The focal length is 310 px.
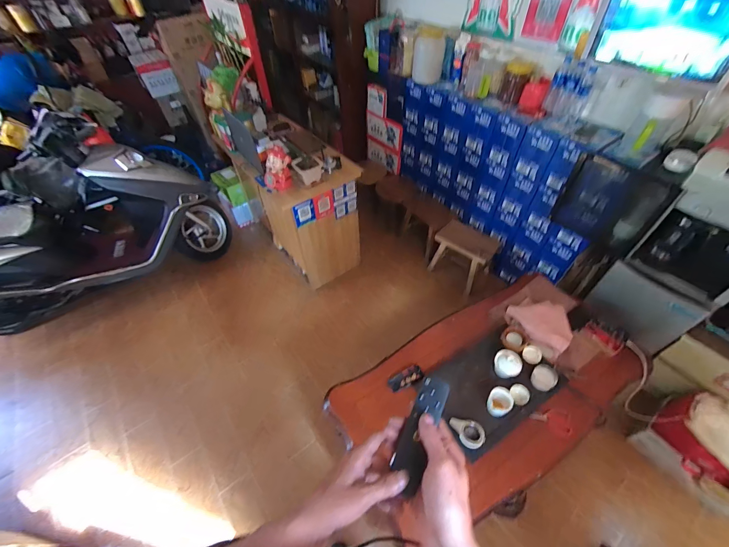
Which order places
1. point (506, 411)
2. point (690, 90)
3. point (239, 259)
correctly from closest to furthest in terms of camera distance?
point (506, 411) < point (690, 90) < point (239, 259)

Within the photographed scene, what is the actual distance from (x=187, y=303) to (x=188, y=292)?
0.359 feet

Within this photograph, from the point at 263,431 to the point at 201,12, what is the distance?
2620 mm

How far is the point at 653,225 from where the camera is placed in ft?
3.933

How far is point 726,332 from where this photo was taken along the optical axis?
1.171 meters

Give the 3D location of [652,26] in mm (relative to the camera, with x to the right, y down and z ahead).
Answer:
(1082, -926, 1169)

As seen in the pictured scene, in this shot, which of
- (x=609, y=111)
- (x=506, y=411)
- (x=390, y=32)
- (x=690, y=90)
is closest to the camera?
(x=506, y=411)

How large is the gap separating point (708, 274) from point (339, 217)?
1.570 metres

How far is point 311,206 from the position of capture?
5.377 ft

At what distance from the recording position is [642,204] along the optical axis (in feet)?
3.992

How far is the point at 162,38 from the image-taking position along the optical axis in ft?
6.768

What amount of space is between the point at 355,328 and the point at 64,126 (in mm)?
1758

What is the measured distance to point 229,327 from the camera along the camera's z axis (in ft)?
6.406

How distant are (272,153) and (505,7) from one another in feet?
4.506

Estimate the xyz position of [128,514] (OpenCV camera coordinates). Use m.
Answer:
(-1.121, 1.146, 1.479)

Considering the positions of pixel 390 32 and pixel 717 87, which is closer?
pixel 717 87

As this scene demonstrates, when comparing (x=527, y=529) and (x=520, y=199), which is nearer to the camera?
(x=527, y=529)

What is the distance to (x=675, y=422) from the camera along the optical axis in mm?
1233

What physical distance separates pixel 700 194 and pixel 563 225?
20.56 inches

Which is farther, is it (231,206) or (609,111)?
(231,206)

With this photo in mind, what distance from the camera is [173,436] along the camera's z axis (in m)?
1.572

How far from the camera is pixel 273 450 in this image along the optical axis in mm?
1529

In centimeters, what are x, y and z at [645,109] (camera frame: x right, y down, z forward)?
(112.1, -65.4, 123.9)
